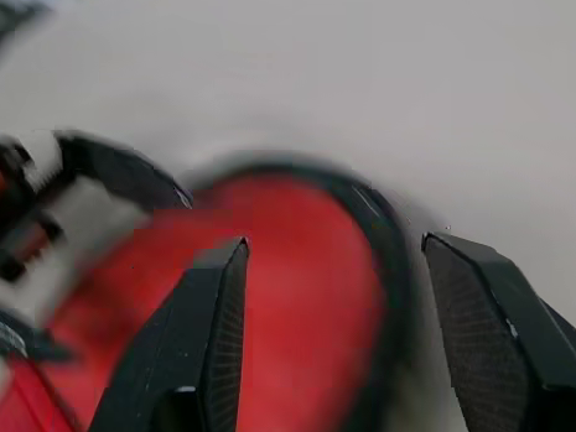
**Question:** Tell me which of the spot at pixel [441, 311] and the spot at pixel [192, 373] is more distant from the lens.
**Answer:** I'd go with the spot at pixel [441, 311].

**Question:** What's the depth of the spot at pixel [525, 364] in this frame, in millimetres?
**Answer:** 63mm from the camera.

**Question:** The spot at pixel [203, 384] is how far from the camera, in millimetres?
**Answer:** About 62mm from the camera.

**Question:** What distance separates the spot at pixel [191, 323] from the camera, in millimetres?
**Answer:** Its depth is about 69mm.

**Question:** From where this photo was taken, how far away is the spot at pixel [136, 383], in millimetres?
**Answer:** The depth is 62mm.

